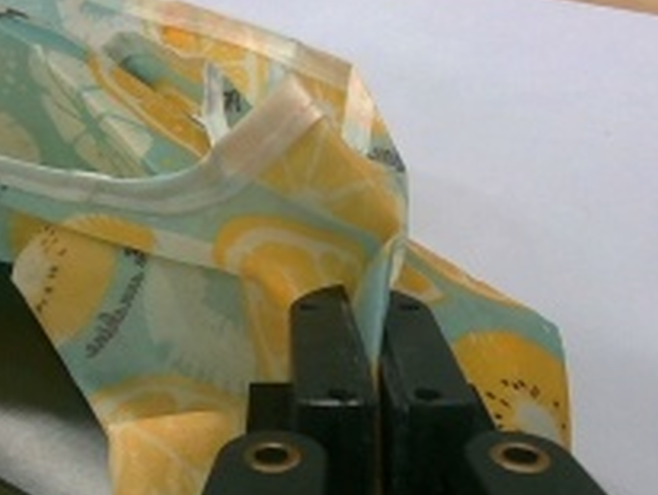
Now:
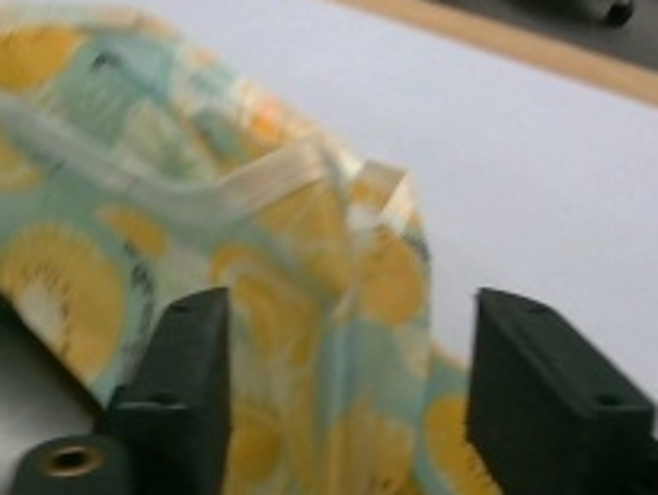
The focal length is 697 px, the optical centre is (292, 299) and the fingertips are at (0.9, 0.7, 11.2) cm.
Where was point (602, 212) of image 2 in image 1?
[648, 131]
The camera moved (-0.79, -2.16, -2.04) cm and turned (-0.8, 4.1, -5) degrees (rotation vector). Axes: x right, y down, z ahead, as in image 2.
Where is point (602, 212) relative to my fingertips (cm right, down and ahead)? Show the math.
In image 1: (648, 131)
Lens distortion: small
Without the rotation = (648, 131) rotated by (0.8, -4.1, 5) degrees = (601, 155)
Shift in y = 155 - 212 = -57 px
Pixels from centre = 155 - 299 = -144 px
Depth = (focal length × move down - pixels from centre × move ahead) / shift = (697 × (-2.16) - (-144) × (-2.04)) / (-57) = (-1505.52 - 293.76) / (-57) = -1799.28 / (-57) = 31.6 cm
Right of the camera = (x - centre x) × depth / focal length = (602 - 292) × 31.6 / 697 = 14.1 cm
Down from the camera = (y - centre y) × depth / focal length = (212 - 299) × 31.6 / 697 = -3.9 cm
Offset = (right, down, depth) - fingertips = (14.1, -3.9, 31.6) - (0.9, 0.7, 11.2) = (13.2, -4.6, 20.4) cm
If I closed now, would that point be between the fingertips? no
